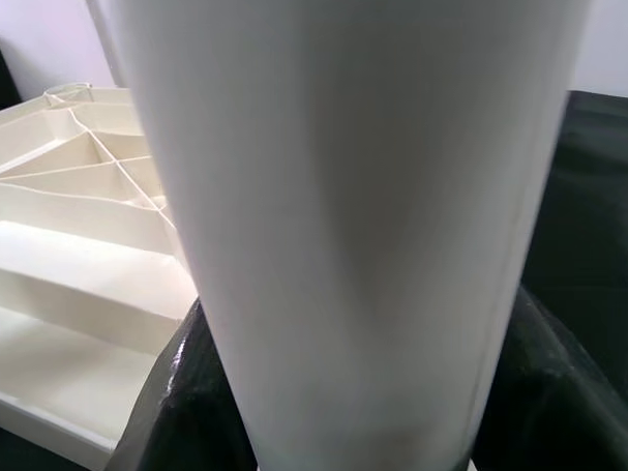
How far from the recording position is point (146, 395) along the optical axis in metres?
0.060

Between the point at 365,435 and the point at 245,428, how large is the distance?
0.059 feet

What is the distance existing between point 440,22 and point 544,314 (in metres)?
0.047

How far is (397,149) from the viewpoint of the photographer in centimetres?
4.4

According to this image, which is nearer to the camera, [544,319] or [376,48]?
[376,48]

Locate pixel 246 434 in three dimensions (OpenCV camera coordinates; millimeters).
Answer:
(-10, 29, 62)

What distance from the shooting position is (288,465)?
0.061m

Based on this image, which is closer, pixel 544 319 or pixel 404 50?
pixel 404 50

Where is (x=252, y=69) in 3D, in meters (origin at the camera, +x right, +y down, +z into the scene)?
(-0.006, -0.017, 0.042)

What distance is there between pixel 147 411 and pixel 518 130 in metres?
0.059

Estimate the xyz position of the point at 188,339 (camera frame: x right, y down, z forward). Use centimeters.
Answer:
(-1.9, 1.5, 6.2)

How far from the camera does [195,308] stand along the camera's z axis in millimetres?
68

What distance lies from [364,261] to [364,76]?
2.1cm

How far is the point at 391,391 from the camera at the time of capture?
0.053m

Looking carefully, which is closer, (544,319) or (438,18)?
(438,18)

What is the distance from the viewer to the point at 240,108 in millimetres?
44

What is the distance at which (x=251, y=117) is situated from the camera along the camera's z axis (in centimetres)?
4.4

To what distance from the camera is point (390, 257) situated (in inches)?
1.95

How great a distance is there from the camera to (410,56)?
4.0cm

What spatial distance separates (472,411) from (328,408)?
2.1cm

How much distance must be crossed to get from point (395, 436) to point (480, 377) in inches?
0.55
